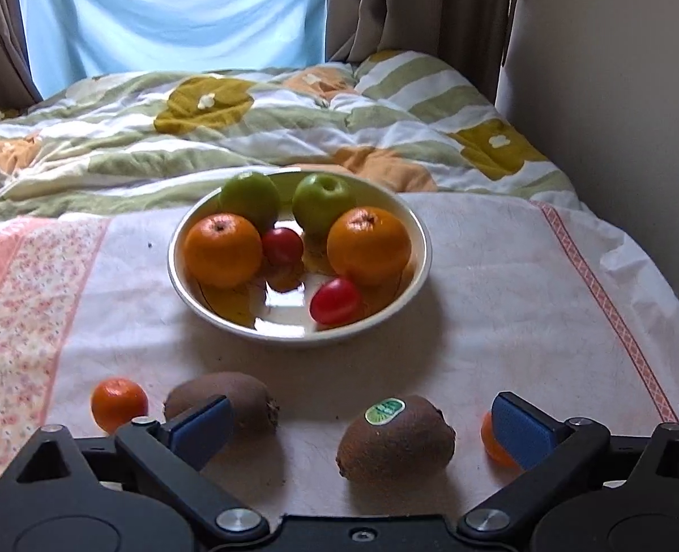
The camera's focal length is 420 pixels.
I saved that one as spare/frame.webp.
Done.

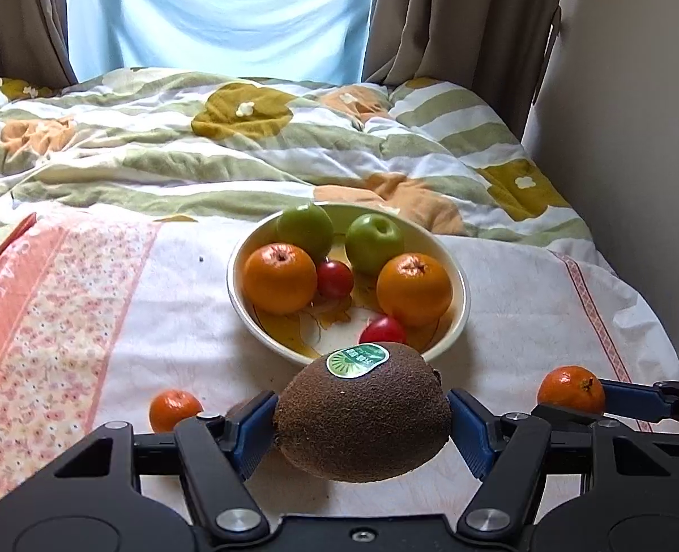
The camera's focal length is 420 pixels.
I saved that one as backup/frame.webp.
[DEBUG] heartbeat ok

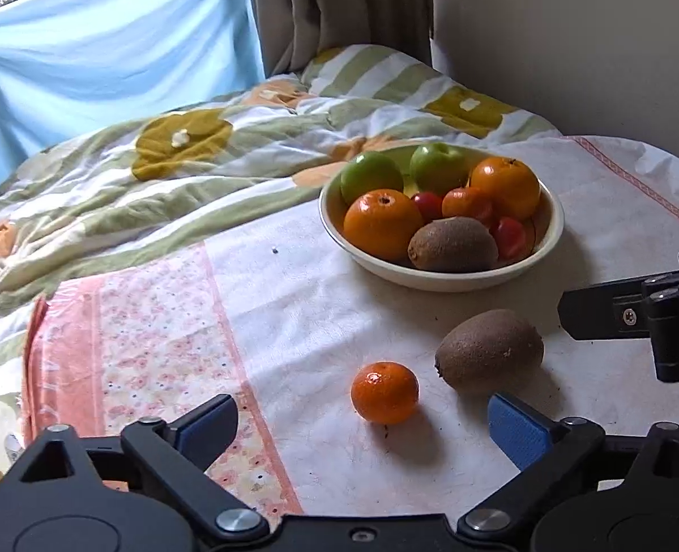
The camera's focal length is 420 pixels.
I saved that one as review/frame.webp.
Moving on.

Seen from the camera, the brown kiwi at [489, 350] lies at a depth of 8.7 inches.
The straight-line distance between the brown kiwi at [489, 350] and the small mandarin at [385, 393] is 2.4 inches.
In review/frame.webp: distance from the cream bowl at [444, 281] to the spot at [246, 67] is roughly 56.6 inches
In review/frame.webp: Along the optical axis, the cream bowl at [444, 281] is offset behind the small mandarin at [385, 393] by 1.9 inches.
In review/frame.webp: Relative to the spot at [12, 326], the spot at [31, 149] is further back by 22.4 inches.
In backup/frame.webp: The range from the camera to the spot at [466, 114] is 42.4 inches.
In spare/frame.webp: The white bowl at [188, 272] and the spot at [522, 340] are 10.1 inches apart.
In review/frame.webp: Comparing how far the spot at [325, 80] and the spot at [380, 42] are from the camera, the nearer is the spot at [325, 80].
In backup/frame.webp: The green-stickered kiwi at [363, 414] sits 4.7 inches from the camera.
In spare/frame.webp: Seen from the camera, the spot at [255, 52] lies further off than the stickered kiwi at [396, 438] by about 46.3 inches.
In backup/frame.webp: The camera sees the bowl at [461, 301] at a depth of 13.4 inches.
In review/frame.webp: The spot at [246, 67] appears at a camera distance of 55.1 inches.
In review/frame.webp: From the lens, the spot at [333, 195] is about 14.0 inches away.
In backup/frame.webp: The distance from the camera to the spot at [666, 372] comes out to 12.0 inches.
